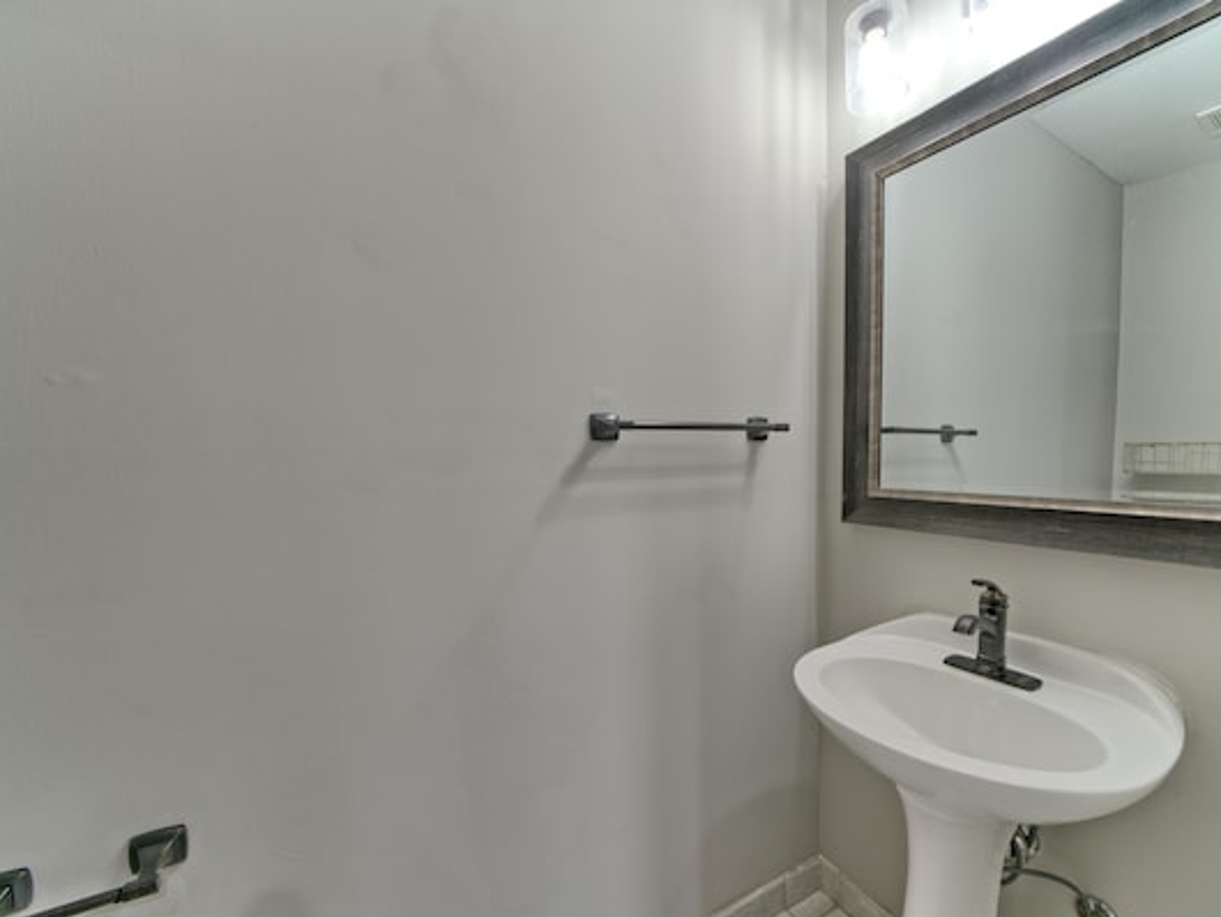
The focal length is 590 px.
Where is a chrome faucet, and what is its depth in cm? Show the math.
Pixel: (989, 639)
Edge pixels: (975, 579), (1003, 683)
Apparent span = sqrt((1003 - 975)^2 + (683 - 579)^2) = 108 px
Actual span ≈ 14.6 cm
Distance = focal length * actual span / apparent span = 590 * 14.6 / 108 = 79.8 cm
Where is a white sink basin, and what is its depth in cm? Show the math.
Pixel: (994, 722)
Edge pixels: (795, 680), (1178, 754)
Apparent span = sqrt((1178 - 795)^2 + (754 - 680)^2) = 390 px
Actual span ≈ 48.9 cm
Distance = focal length * actual span / apparent span = 590 * 48.9 / 390 = 74.0 cm
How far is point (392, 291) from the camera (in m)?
0.718
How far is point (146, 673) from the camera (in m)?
0.623
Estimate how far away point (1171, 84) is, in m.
0.701
